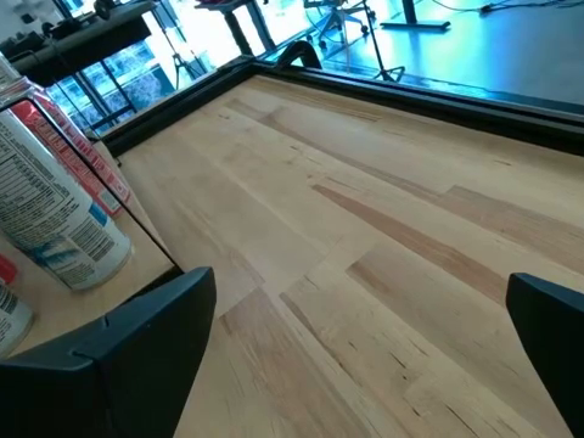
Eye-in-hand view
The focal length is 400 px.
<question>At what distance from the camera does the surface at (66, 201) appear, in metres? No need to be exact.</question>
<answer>About 0.28 m.</answer>
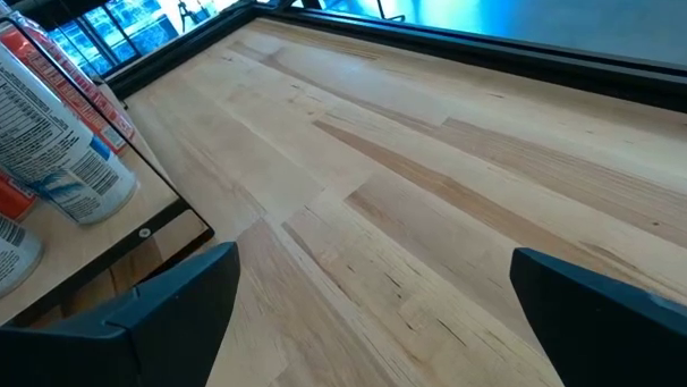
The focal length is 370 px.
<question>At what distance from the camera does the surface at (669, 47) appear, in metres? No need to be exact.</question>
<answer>About 1.50 m.</answer>
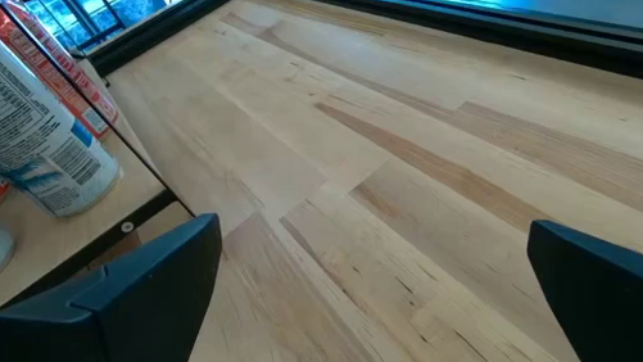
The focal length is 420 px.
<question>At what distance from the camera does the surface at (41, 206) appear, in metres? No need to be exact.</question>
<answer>About 0.30 m.</answer>
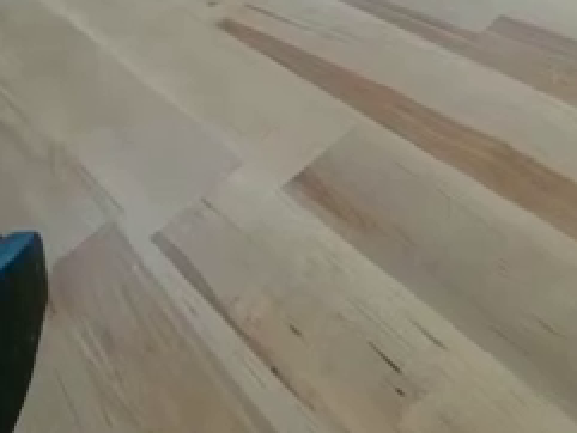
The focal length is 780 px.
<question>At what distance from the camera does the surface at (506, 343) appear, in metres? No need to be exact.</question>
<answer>About 0.22 m.</answer>
